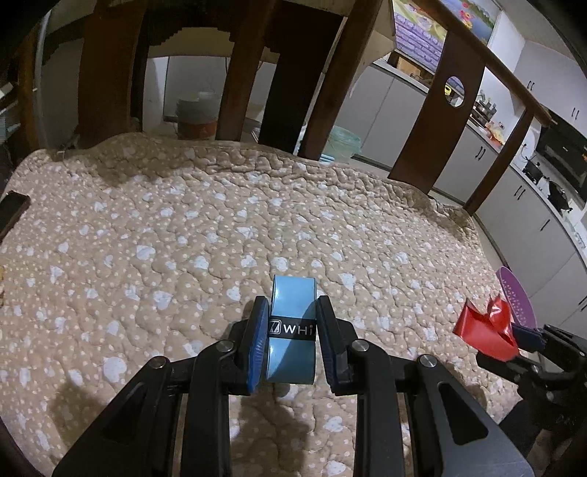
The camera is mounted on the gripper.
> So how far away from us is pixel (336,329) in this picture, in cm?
The depth is 8.9cm.
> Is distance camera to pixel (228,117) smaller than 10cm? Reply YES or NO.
NO.
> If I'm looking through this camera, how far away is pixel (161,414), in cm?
It's 4.4cm away.
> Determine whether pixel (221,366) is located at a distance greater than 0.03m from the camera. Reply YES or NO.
YES.
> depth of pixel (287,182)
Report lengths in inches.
I'd estimate 10.5in.
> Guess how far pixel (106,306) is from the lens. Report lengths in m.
Roughly 0.112m.
